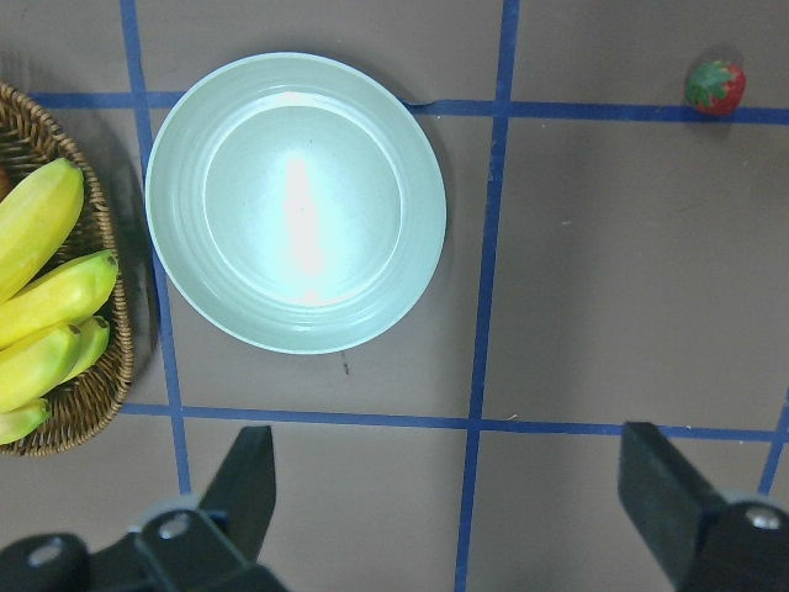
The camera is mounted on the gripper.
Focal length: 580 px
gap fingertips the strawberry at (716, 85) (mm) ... 293
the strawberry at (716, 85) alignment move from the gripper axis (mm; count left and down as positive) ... (-166, -121)
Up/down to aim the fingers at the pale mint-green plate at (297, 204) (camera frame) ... up
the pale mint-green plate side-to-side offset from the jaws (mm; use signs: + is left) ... +90
